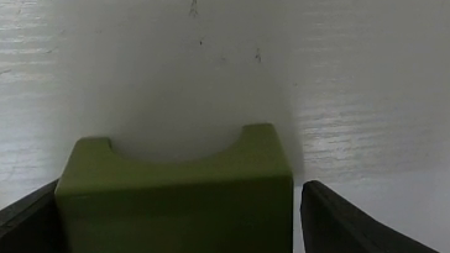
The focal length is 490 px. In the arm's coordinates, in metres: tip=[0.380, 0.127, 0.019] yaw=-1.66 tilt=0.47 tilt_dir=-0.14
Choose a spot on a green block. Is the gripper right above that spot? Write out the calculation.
Green block: pixel (173, 204)
Spot straight below the gripper: (187, 190)
Error right in the picture ≈ -0.003 m
Error up in the picture ≈ 0.011 m, ignoring height (the point only appears below the landing spot because of the viewpoint)
Picture right, in the arm's axes = (cos(yaw), sin(yaw)) = (cos(-1.66), sin(-1.66)) = (-0.089, -0.996)
Picture up, in the arm's axes = (-sin(yaw), cos(yaw)) = (0.996, -0.089)
Move = error right × picture right + error up × picture up = -0.003 × (-0.089, -0.996) + 0.011 × (0.996, -0.089) = (0.011, 0.002) m
New position = tip + move = (0.380, 0.127) + (0.011, 0.002) = (0.391, 0.129) m
Distance to move = √(0.011² + 0.002²) = 0.011 m
Lined up (within 0.02 m)? 0.011 < 0.02, so yes
